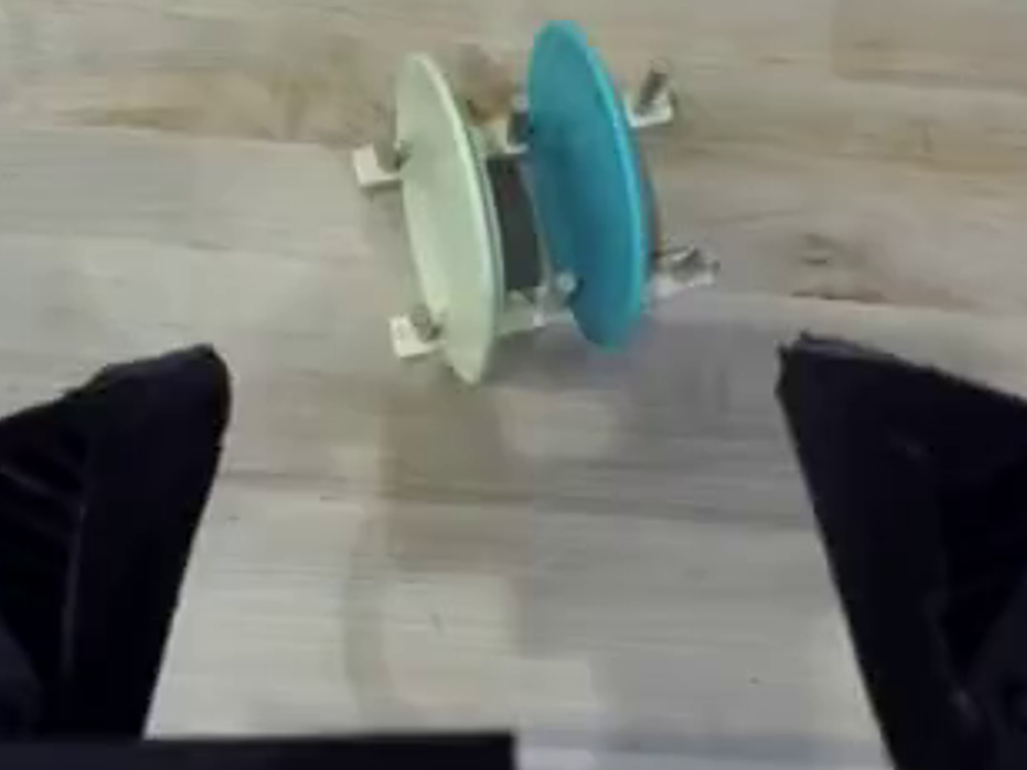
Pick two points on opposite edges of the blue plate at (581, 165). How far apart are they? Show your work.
Actual size ≈ 10.9 cm
Opposite edges: (548, 25), (626, 338)
Size in the image = √((626 - 548)² + (338 - 25)²) = 323 px
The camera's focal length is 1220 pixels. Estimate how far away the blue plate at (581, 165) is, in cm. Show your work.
Depth = focal length · actual size / size in the image = 1220 · 10.9 / 323 = 41.2 cm
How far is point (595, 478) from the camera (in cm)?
47.5
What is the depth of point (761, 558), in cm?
47.4
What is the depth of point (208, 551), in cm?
46.6
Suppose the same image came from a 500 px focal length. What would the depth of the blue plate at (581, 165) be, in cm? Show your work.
Depth = focal length · actual size / size in the image = 500 · 10.9 / 323 = 16.9 cm
